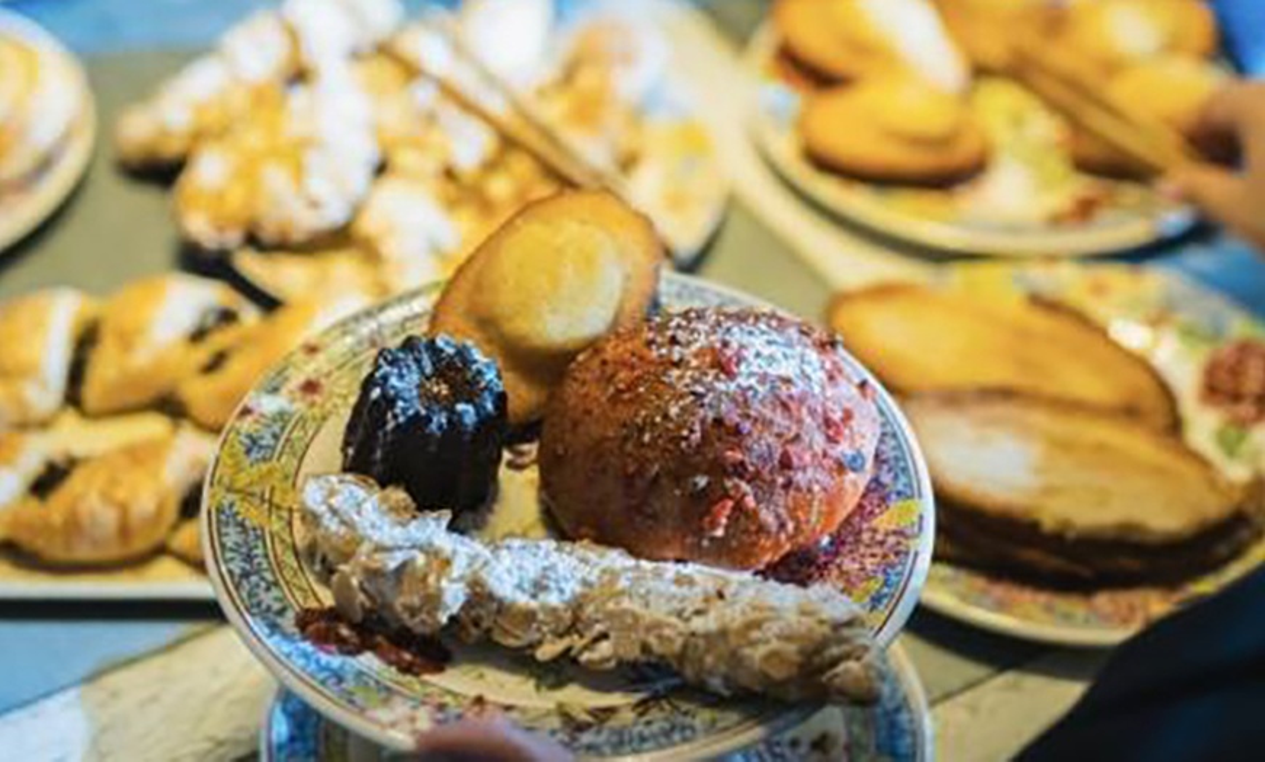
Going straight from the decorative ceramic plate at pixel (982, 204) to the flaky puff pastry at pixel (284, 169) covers 33.7 cm.
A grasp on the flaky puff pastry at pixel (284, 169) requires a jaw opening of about 6.2 cm.
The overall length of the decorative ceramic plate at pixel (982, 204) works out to 21.1 cm.
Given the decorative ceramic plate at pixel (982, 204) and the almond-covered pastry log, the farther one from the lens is the decorative ceramic plate.
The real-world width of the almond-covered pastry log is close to 3.4 cm.
